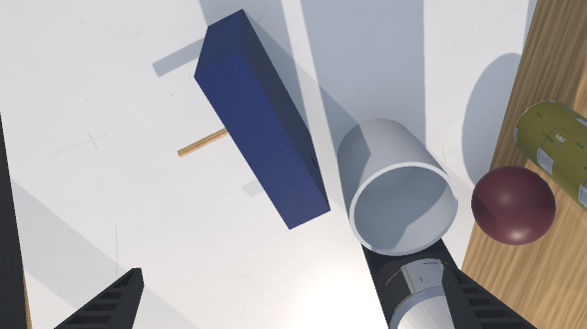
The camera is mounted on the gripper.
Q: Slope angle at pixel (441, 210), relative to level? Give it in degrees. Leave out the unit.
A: 88
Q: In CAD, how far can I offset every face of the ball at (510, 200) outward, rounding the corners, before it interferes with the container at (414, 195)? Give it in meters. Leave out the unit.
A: 0.047
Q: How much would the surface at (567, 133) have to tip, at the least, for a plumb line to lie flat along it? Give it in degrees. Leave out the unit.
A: 0
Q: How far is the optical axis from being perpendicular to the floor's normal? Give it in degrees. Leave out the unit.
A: 61
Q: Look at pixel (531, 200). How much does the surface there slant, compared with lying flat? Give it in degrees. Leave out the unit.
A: 39
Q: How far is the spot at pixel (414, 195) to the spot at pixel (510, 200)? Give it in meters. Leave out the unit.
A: 0.074
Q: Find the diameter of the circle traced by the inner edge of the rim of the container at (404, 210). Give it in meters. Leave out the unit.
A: 0.072
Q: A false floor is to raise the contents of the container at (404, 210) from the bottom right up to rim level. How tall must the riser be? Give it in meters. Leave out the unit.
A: 0.077
